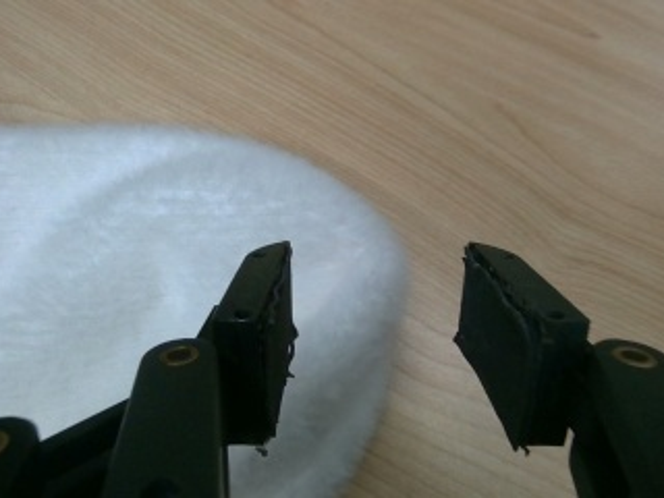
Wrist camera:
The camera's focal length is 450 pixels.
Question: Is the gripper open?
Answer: Yes, there is a gap between its two jaws.

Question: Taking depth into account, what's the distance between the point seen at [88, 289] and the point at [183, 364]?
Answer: approx. 102 mm

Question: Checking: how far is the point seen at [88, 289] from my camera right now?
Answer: approx. 150 mm

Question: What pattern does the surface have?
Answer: It has a light brown wood-grain pattern of fine streaks.

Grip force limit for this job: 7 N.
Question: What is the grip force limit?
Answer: The grip force limit is 7 N.

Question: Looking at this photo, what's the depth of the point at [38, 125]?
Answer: approx. 185 mm

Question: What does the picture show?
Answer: Two black gripper jaws are held open above a soft white item lying on a wooden surface.

